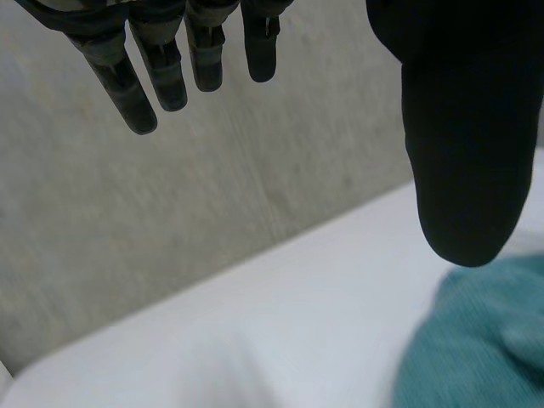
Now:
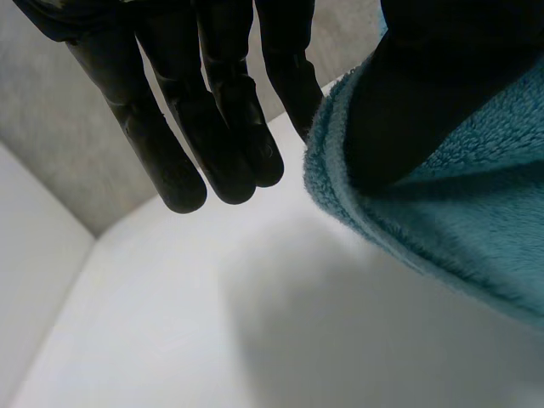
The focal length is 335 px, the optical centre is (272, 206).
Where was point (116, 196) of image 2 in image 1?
[48, 331]
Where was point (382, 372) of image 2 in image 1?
out of view
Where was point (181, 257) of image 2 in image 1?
out of view
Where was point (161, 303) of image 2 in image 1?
out of view
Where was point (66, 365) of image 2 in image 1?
out of view
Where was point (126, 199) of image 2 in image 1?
[59, 333]
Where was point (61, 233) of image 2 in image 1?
out of view
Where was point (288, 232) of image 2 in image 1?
out of view
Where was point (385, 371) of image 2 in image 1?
out of view
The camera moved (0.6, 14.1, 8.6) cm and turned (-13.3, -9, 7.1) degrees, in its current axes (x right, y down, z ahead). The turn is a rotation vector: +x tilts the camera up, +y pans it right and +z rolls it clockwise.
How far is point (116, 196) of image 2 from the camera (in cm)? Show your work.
In image 1: (48, 331)
Lens distortion: small
Without the rotation = (48, 331) rotated by (13.3, 9, -7.1) degrees = (138, 262)
Parallax in y = 262 - 196 = 66 px
Pixels from centre = 262 - 206 = 56 px
Depth = (focal length * move down - pixels from centre * move ahead) / parallax = (335 * 14.1 - 56 * 8.6) / 66 = (4723.5 - 481.6) / 66 = 4241.9 / 66 = 64.3 cm
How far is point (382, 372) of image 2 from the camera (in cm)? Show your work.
In image 1: out of view, so can't triangulate
Depth by eye ≈ 15.2 cm
